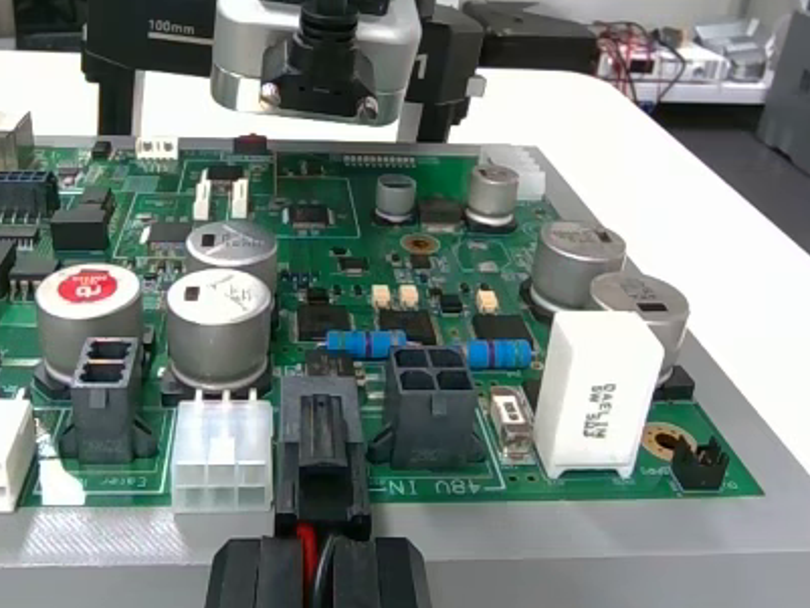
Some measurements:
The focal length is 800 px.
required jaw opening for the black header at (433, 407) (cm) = 1.4
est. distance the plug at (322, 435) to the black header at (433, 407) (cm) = 1.7
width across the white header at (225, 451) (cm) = 1.4
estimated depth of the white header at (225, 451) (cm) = 11.1
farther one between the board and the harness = board
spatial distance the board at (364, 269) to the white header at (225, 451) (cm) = 7.1
